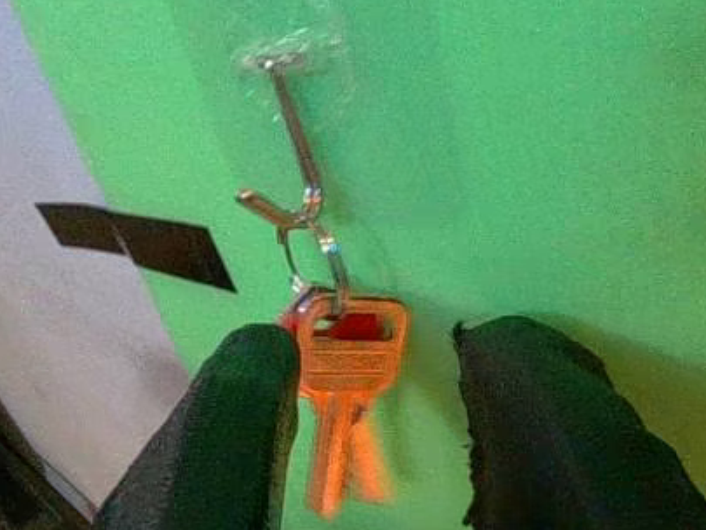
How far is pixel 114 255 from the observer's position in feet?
0.665

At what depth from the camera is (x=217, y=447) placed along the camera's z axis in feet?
0.232

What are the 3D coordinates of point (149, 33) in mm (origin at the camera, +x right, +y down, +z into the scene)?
(-37, -42, 127)

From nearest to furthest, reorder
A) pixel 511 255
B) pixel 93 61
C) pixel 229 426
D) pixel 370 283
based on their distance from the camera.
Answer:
pixel 229 426 < pixel 511 255 < pixel 370 283 < pixel 93 61

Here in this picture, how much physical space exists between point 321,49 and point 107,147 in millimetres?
87

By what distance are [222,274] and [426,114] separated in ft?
0.253

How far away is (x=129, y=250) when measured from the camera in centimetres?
18.9

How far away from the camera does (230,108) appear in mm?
120

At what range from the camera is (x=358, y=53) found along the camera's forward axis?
0.096m

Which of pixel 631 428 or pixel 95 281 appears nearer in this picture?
pixel 631 428

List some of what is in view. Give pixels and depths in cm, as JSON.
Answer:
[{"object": "hook", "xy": [297, 143], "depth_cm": 11.1}, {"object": "keys", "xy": [346, 391], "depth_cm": 12.6}]

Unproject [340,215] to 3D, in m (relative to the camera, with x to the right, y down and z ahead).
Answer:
(-0.002, -0.008, 0.114)

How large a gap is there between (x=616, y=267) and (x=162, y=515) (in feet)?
0.189

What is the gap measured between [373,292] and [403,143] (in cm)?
3.0

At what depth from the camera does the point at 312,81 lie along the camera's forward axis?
0.104 metres

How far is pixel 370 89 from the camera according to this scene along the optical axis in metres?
0.097

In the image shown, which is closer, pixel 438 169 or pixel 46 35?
pixel 438 169

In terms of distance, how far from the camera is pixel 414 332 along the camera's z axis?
11.6cm
